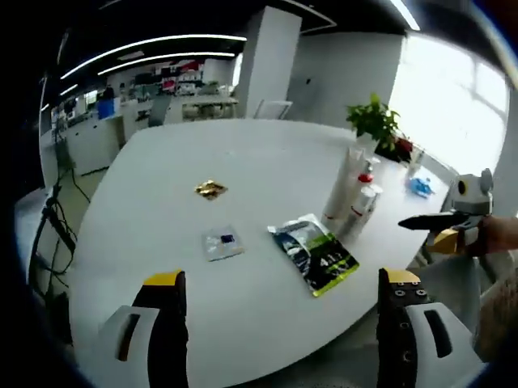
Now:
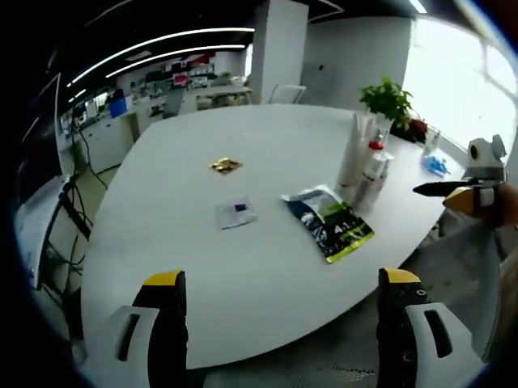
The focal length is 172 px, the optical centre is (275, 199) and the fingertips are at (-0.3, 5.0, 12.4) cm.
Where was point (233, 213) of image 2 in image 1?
[219, 245]
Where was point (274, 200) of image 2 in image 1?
[261, 231]
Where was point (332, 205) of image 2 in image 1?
[318, 237]
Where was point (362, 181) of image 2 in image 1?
[350, 215]
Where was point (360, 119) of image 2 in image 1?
[352, 152]
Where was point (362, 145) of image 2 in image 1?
[352, 179]
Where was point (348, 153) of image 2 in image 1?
[337, 186]
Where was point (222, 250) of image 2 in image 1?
[211, 283]
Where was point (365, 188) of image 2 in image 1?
[352, 222]
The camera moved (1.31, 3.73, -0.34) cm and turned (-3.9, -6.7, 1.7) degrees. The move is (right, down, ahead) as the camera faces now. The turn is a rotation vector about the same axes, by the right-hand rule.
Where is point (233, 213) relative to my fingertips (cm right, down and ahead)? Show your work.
Same point in image 1: (219, 245)
Lens distortion: too large to triangulate
Depth ≈ 29.8 cm
Right of the camera ≈ -7.5 cm
Down from the camera ≈ 2.6 cm
Offset = (right, down, depth) − fingertips = (-7.5, 2.6, 29.8) − (-0.3, 5.0, 12.4) = (-7.2, -2.4, 17.4) cm
Between the fingers? no
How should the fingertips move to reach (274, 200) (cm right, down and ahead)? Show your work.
Same point in image 1: (261, 231)
Lens distortion: small
Corrected for the turn = (261, 231) rotated by (3.9, 6.7, -1.7) degrees = (282, 219)
Shift in y = 219 − 200 = 19 px
Pixels from centre = 219 − 199 = 20 px
Depth = (focal length × move down − pixels from centre × move ahead) / shift = (172 × 3.73 − 20 × (-0.34)) / 19 = (641.56 − (-6.8)) / 19 = 648.36 / 19 = 34.1 cm
Right of the camera = (x − centre x) × depth / focal length = (274 − 275) × 34.1 / 172 = -0.2 cm
Down from the camera = (y − centre y) × depth / focal length = (200 − 199) × 34.1 / 172 = 0.2 cm
Offset = (right, down, depth) − fingertips = (-0.2, 0.2, 34.1) − (-0.3, 5.0, 12.4) = (0.1, -4.8, 21.7) cm
Between the fingers? no
